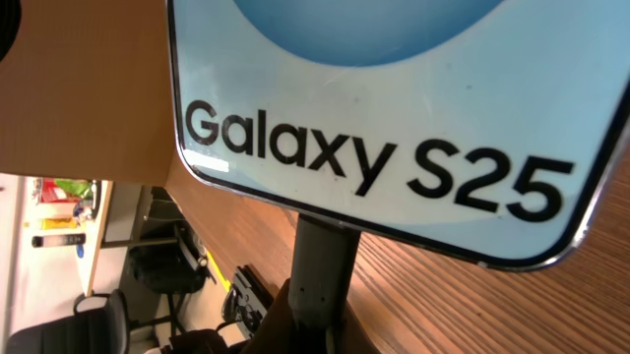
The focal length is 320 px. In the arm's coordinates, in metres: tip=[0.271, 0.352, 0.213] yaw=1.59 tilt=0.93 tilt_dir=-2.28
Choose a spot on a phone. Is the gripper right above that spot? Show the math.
Phone: at (416, 119)
Spot straight below the gripper: (510, 248)
Offset right in the picture ≈ 0.052 m, after correcting for the viewing angle (in raw pixels, the point is left of the landing spot)
Offset up in the picture ≈ 0.034 m
Picture right, in the arm's axes = (cos(yaw), sin(yaw)) = (cos(1.59), sin(1.59)) = (-0.019, 1.000)
Picture up, in the arm's axes = (-sin(yaw), cos(yaw)) = (-1.000, -0.019)
Move = offset right · picture right + offset up · picture up = 0.052 · (-0.019, 1.000) + 0.034 · (-1.000, -0.019) = (-0.035, 0.051) m
New position = tip + move = (0.271, 0.352) + (-0.035, 0.051) = (0.236, 0.403) m
Length of the move = √((-0.035)² + 0.051²) = 0.062 m
Lined up (within 0.02 m)? 0.062 ≥ 0.02, so no
